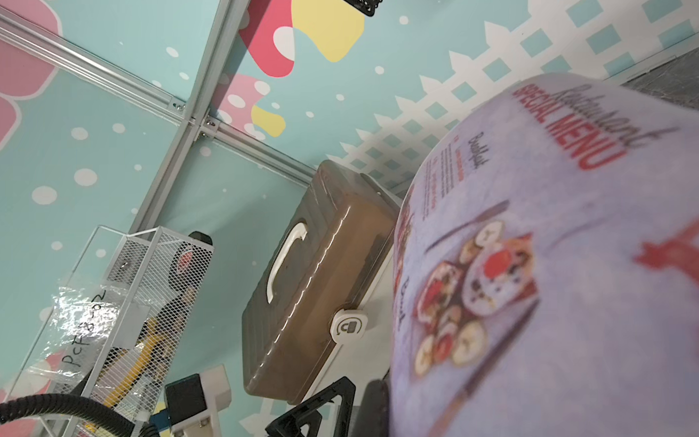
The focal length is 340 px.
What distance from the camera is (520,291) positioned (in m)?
0.062

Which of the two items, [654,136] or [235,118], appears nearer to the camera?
[654,136]

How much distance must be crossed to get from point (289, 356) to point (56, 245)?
40.1 centimetres

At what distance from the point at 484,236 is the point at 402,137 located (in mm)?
594

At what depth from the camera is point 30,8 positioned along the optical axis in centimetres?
58.5

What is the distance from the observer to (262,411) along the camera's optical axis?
668 mm

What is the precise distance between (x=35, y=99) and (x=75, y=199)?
6.41 inches

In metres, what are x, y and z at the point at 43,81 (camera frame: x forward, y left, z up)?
(0.616, 0.499, 0.211)

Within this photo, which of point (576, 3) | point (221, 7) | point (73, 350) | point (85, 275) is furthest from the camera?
point (85, 275)

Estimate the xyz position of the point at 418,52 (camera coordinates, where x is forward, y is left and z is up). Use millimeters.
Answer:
(482, -104, 227)

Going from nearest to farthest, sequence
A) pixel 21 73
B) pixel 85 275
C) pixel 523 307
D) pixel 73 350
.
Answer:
1. pixel 523 307
2. pixel 73 350
3. pixel 85 275
4. pixel 21 73

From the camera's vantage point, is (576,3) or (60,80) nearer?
(576,3)

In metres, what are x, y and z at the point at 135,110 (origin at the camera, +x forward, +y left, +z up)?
(0.675, 0.392, 0.188)

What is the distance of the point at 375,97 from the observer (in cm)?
57.6

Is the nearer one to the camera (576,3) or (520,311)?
(520,311)

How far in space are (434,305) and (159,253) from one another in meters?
0.512

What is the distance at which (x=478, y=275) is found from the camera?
71 mm

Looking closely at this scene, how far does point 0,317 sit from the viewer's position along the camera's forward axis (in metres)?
0.531

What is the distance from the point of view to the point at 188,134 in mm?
687

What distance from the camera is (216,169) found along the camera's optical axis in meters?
0.732

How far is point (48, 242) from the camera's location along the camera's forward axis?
574 mm

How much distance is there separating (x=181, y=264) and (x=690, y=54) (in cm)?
69.6

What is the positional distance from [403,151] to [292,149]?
251mm
